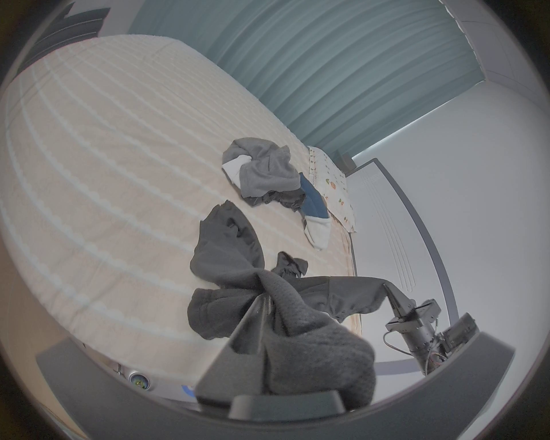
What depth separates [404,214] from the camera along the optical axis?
0.681 metres

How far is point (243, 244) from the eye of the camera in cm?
32.3

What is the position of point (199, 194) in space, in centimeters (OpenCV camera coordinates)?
(-17.0, -5.6, 31.6)

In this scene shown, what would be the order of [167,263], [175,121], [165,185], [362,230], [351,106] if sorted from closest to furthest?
[167,263]
[165,185]
[175,121]
[362,230]
[351,106]

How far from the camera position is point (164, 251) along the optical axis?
0.219m

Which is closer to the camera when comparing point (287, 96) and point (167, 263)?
point (167, 263)

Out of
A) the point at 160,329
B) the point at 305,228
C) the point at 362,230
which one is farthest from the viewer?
the point at 362,230

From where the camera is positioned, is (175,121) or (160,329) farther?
(175,121)

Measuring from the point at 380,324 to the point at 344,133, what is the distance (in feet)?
5.358

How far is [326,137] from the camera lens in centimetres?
141.3

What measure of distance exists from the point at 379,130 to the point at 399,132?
8.12 inches

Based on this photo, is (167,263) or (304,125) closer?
(167,263)

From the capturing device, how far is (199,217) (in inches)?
11.66

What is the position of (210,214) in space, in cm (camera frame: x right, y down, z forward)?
(-14.0, -1.1, 31.0)

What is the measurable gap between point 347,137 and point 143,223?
5.803ft

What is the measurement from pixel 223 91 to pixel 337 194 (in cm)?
87.7

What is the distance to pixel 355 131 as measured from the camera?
1.295 meters

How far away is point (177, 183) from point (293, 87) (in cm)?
143.1

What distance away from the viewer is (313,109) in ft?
3.947

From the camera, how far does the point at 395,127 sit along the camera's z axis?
1.115 metres

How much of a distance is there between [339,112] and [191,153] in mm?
1469

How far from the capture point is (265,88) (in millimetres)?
1110

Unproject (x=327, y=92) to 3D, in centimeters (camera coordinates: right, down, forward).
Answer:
(48.3, -116.0, 105.2)
